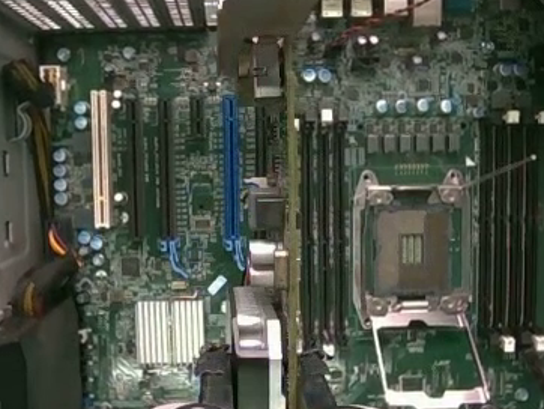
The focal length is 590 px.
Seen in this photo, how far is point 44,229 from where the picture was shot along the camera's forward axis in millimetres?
363

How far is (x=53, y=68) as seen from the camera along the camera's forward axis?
1.131ft

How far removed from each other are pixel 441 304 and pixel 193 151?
18.7 centimetres

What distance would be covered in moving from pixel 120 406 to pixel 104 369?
2.7 cm

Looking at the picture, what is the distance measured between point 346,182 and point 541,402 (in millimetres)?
197

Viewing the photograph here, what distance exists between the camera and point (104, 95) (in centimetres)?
35.8

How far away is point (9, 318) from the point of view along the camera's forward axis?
0.297 meters

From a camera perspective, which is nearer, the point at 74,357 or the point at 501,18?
the point at 74,357

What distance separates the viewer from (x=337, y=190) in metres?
0.382

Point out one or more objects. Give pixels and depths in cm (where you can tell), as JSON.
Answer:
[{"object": "gpu", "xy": [257, 384]}, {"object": "motherboard", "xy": [187, 149], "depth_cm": 37.4}]

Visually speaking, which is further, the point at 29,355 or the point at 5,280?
the point at 5,280

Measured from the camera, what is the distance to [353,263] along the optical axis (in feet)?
1.270

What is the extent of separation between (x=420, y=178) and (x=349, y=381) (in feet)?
0.459

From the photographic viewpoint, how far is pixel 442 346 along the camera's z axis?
39.8cm

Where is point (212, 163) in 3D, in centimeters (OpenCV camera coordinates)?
(-3.8, -2.6, 37.6)

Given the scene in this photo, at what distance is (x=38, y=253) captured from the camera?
35.5cm

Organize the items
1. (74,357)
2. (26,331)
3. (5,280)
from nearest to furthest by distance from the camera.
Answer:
(26,331)
(5,280)
(74,357)

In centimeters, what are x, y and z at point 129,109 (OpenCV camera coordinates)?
(-9.0, -6.0, 36.8)
